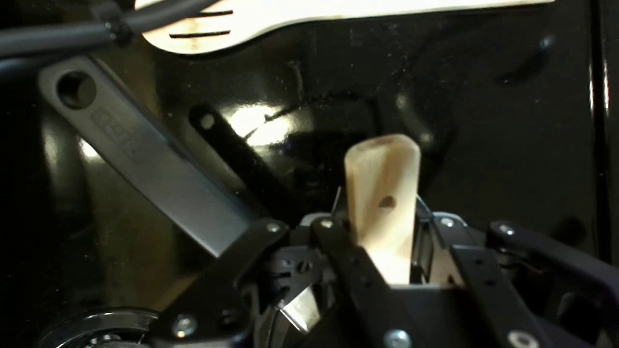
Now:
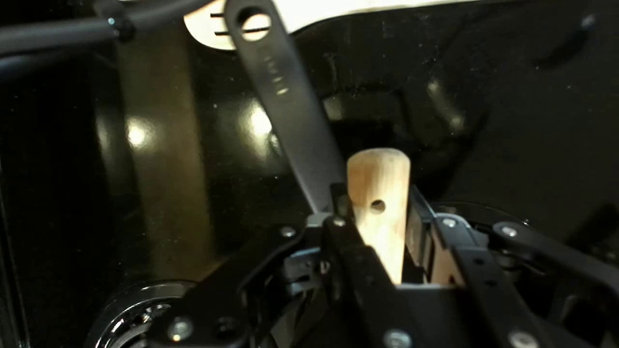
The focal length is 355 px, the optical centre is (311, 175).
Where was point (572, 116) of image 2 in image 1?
[540, 131]
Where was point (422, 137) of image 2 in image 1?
hidden
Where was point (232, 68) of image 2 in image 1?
[190, 74]
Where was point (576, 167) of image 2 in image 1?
[545, 183]
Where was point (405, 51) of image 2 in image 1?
[374, 61]
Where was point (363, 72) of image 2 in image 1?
[331, 82]
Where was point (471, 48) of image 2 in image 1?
[441, 59]
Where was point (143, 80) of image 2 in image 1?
hidden
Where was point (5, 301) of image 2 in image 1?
out of view
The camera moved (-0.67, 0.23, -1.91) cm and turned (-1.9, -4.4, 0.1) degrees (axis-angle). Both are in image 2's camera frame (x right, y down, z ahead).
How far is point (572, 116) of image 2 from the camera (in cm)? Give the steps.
Same point in image 1: (540, 131)
Lens distortion: small
With the camera's turn undone = (540, 131) rotated by (1.9, 4.4, -0.1) degrees = (582, 116)
Shift in x = 582 − 572 = 10 px
Pixels from centre = 582 − 311 = 271 px
Depth = (focal length × move right − pixels from centre × move ahead) ÷ shift = (355 × (-0.67) − 271 × (-1.91)) ÷ 10 = (-237.85 − (-517.61)) ÷ 10 = 279.76 ÷ 10 = 28.0 cm
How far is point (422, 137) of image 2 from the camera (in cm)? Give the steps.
Same point in image 1: hidden, so can't triangulate
Estimated depth ≈ 28.2 cm
